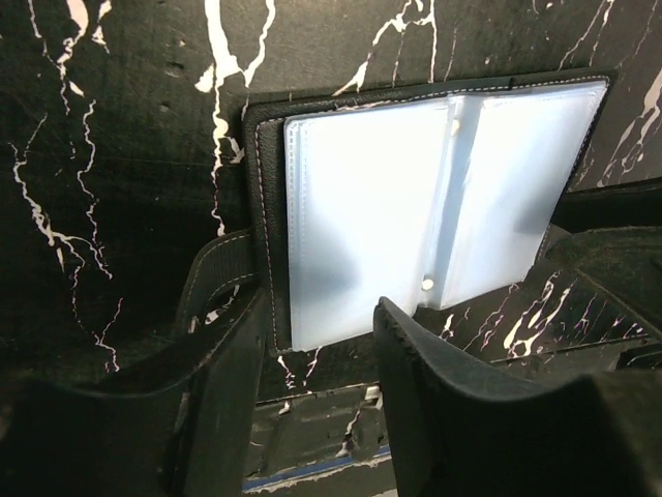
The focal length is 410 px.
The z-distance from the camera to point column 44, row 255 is 11.6 centimeters.
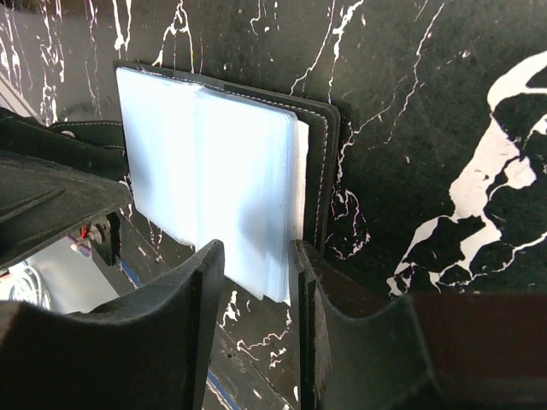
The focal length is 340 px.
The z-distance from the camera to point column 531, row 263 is 9.6 centimeters.
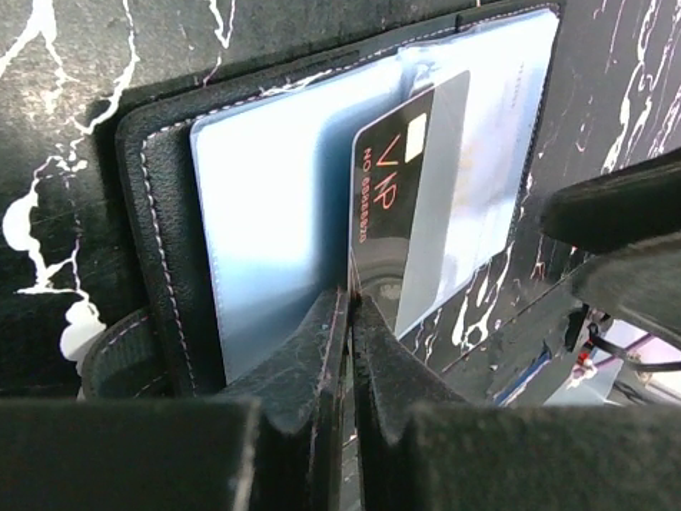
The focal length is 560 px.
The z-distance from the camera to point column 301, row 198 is 12.2 centimeters.
